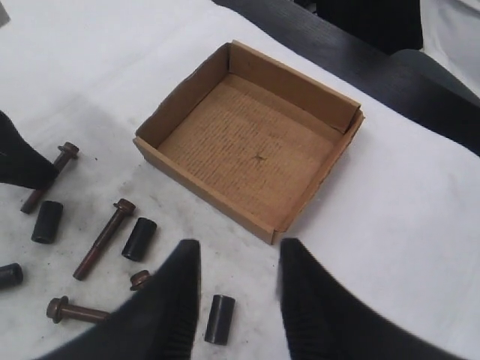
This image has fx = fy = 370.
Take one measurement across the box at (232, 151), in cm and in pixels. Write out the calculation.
Physical size ~ 15.8 cm
Edges: (201, 198), (291, 67)
Apparent size = sqrt((291 - 201)**2 + (198 - 67)**2) = 159 px
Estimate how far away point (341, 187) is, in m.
0.352
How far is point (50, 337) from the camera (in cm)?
28.6
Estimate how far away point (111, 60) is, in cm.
42.3
